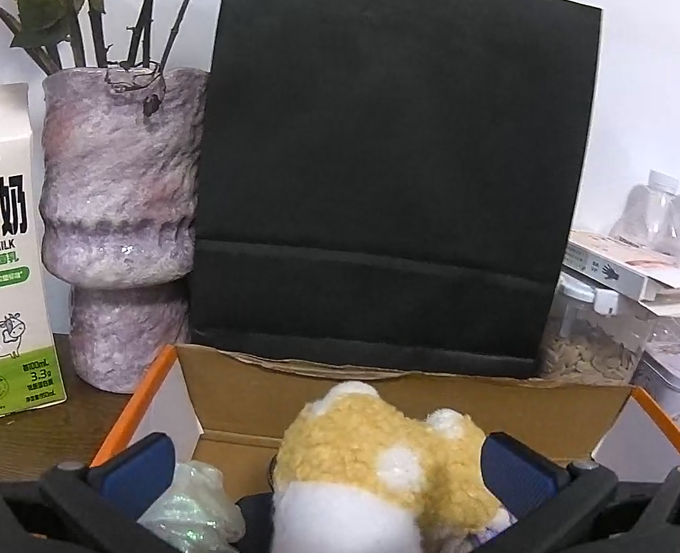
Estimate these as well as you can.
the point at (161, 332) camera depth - 13.3 inches
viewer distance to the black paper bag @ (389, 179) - 11.9 inches
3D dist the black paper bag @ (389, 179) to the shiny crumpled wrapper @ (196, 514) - 8.8 inches
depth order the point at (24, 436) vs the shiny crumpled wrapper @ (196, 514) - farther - the point at (24, 436)
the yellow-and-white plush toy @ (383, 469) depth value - 6.3 inches
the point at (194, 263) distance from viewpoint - 12.2 inches
